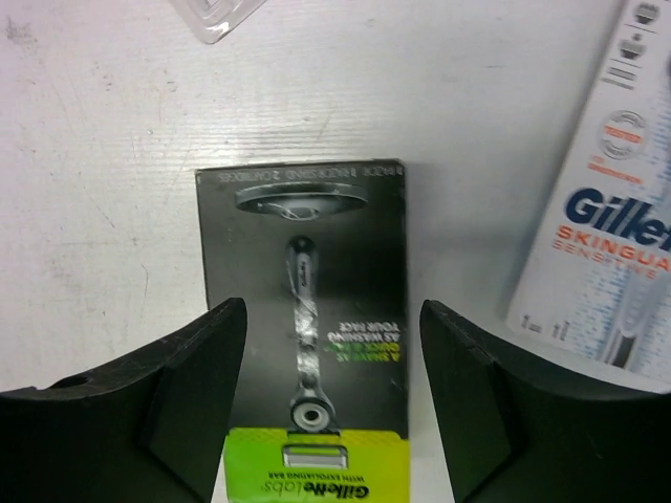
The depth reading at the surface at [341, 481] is twenty-one centimetres.
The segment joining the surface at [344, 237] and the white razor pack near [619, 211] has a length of fourteen centimetres.
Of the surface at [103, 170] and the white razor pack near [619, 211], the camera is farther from the surface at [103, 170].
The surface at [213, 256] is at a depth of nineteen centimetres.
